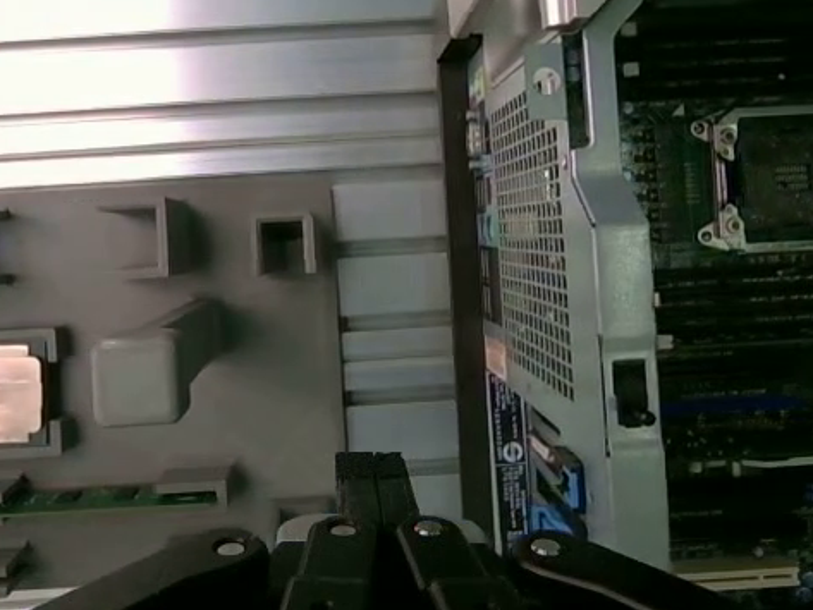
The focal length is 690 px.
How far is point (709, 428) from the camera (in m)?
0.311
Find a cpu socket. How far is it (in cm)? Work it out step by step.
Location: (791, 186)
Opposite edges: (782, 106), (790, 250)
Size in pixels = √((790 - 782)² + (250 - 106)²) = 144 px
True size ≈ 7.5 cm
Distance = focal length × true size / size in pixels = 690 × 7.5 / 144 = 35.9 cm
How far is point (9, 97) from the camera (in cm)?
36.8
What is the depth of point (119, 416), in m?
0.221
